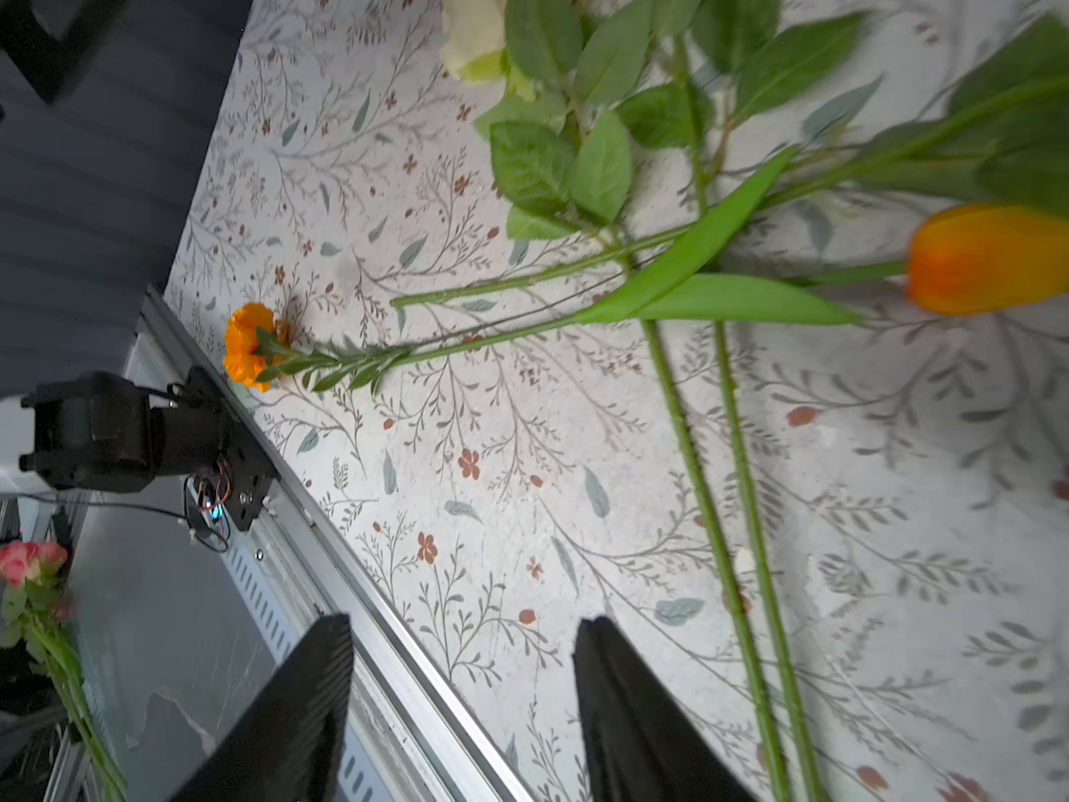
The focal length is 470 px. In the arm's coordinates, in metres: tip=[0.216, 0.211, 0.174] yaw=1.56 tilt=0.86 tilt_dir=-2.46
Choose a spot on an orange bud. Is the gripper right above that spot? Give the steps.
Orange bud: pixel (993, 256)
Going straight down, the gripper lands at: (678, 533)
Error right in the picture ≈ 0.107 m
Error up in the picture ≈ 0.092 m
Picture right, in the arm's axes = (cos(yaw), sin(yaw)) = (cos(1.56), sin(1.56)) = (0.011, 1.000)
Picture up, in the arm's axes = (-sin(yaw), cos(yaw)) = (-1.000, 0.011)
Move = error right × picture right + error up × picture up = 0.107 × (0.011, 1.000) + 0.092 × (-1.000, 0.011) = (-0.091, 0.108) m
New position = tip + move = (0.216, 0.211) + (-0.091, 0.108) = (0.125, 0.319) m
Distance to move = √((-0.091)² + 0.108²) = 0.141 m
Lined up (within 0.02 m)? 0.141 ≥ 0.02, so no
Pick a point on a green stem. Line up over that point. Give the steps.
Green stem: pixel (720, 332)
Going straight down, the gripper lands at: (678, 533)
Error right in the picture ≈ 0.027 m
Error up in the picture ≈ 0.084 m
Picture right, in the arm's axes = (cos(yaw), sin(yaw)) = (cos(1.56), sin(1.56)) = (0.011, 1.000)
Picture up, in the arm's axes = (-sin(yaw), cos(yaw)) = (-1.000, 0.011)
Move = error right × picture right + error up × picture up = 0.027 × (0.011, 1.000) + 0.084 × (-1.000, 0.011) = (-0.084, 0.028) m
New position = tip + move = (0.216, 0.211) + (-0.084, 0.028) = (0.132, 0.239) m
Distance to move = √((-0.084)² + 0.028²) = 0.089 m
Already lined up (within 0.02 m)? 0.089 ≥ 0.02, so no
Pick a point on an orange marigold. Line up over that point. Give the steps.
Orange marigold: pixel (245, 362)
Going straight down, the gripper lands at: (678, 533)
Error right in the picture ≈ -0.317 m
Error up in the picture ≈ 0.103 m
Picture right, in the arm's axes = (cos(yaw), sin(yaw)) = (cos(1.56), sin(1.56)) = (0.011, 1.000)
Picture up, in the arm's axes = (-sin(yaw), cos(yaw)) = (-1.000, 0.011)
Move = error right × picture right + error up × picture up = -0.317 × (0.011, 1.000) + 0.103 × (-1.000, 0.011) = (-0.106, -0.316) m
New position = tip + move = (0.216, 0.211) + (-0.106, -0.316) = (0.110, -0.105) m
Distance to move = √((-0.106)² + (-0.316)²) = 0.333 m
Already lined up (within 0.02 m)? 0.333 ≥ 0.02, so no
